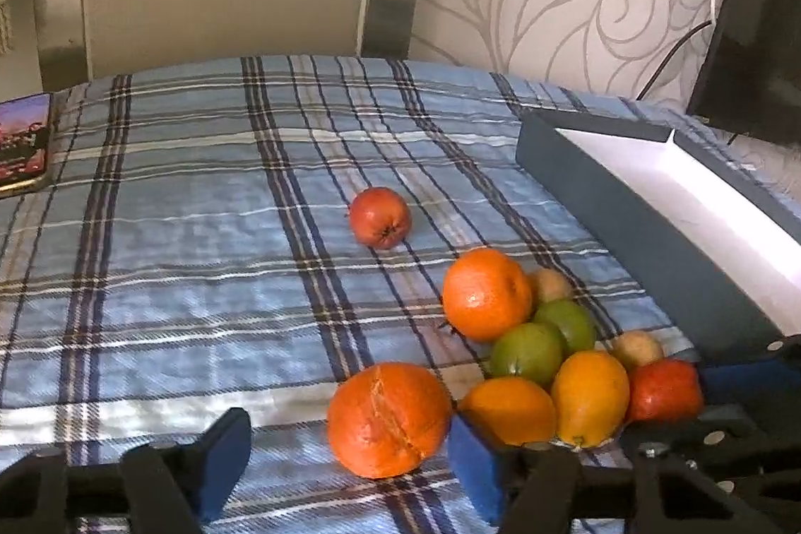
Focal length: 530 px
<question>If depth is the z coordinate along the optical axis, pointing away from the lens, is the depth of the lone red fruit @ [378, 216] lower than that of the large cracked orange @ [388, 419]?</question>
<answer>No.</answer>
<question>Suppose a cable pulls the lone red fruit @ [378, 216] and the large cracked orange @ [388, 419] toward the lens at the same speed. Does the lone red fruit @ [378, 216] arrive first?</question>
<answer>No.</answer>
